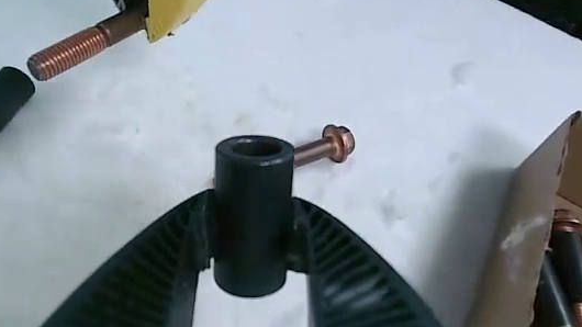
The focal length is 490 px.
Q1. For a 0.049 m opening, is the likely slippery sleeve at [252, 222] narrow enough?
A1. yep

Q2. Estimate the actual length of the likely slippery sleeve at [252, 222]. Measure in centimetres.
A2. 4.4 cm

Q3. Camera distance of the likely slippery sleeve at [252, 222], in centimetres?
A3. 12.9 cm

